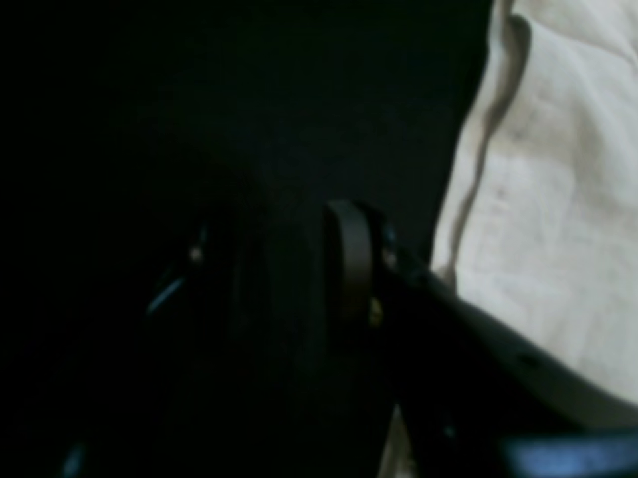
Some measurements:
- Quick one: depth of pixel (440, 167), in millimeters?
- 145 millimeters
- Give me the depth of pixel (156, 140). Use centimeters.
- 13.4 centimeters
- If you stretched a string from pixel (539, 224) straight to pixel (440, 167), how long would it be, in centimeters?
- 4.6 centimeters
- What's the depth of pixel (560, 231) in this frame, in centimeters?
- 15.1 centimeters
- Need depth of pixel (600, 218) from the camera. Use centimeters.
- 15.5 centimeters
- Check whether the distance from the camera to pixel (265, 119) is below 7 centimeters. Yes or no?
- no
